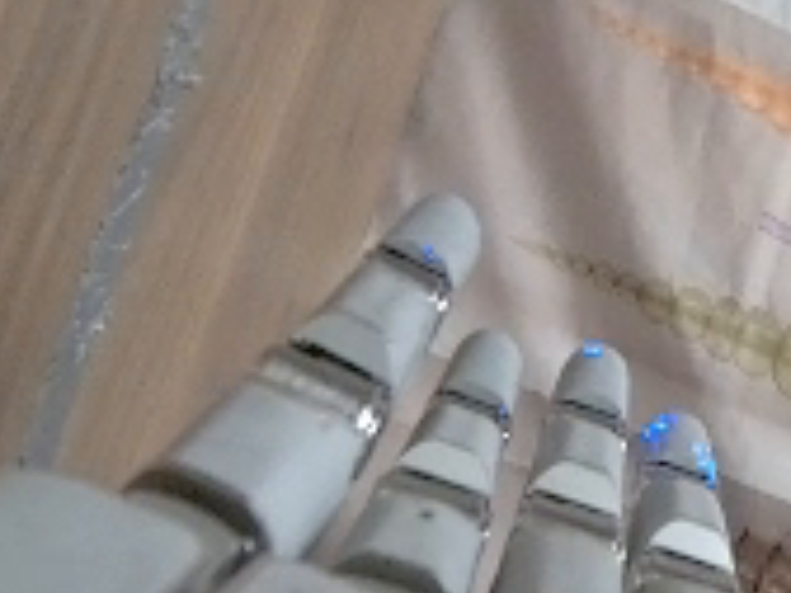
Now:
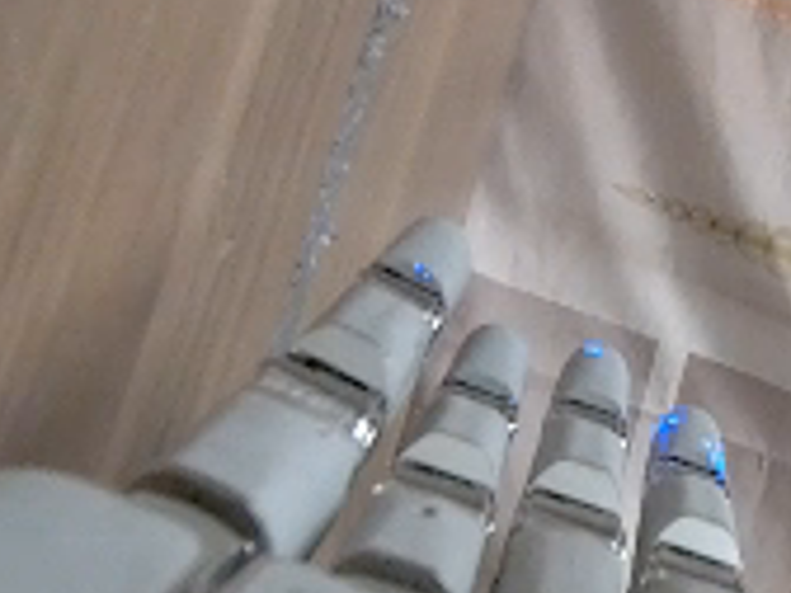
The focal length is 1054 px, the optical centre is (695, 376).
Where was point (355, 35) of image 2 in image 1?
[123, 111]
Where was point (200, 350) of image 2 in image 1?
out of view
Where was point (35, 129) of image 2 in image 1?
out of view
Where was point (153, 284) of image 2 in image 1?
out of view
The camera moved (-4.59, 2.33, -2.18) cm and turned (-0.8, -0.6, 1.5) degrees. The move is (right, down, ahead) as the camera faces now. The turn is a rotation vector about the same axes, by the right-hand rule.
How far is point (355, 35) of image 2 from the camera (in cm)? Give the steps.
In image 1: (123, 111)
Lens distortion: small, but non-square pixels can throw off triangulation
Depth ~ 26.8 cm
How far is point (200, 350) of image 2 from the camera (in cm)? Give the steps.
In image 1: out of view, so can't triangulate
Depth ~ 22.2 cm
